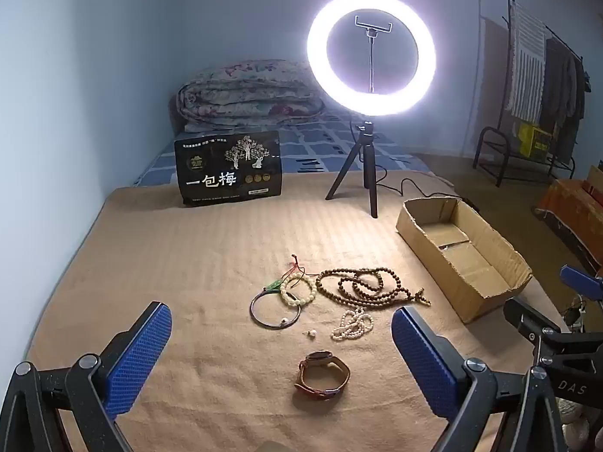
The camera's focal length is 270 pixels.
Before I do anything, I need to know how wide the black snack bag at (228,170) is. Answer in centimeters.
15.6 cm.
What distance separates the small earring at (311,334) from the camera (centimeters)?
32.7 cm.
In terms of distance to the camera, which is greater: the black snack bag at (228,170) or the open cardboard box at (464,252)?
The black snack bag.
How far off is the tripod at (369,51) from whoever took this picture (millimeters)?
410 mm.
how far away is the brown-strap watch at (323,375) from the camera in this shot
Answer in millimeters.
281 mm.
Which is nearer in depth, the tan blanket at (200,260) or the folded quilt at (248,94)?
The tan blanket.
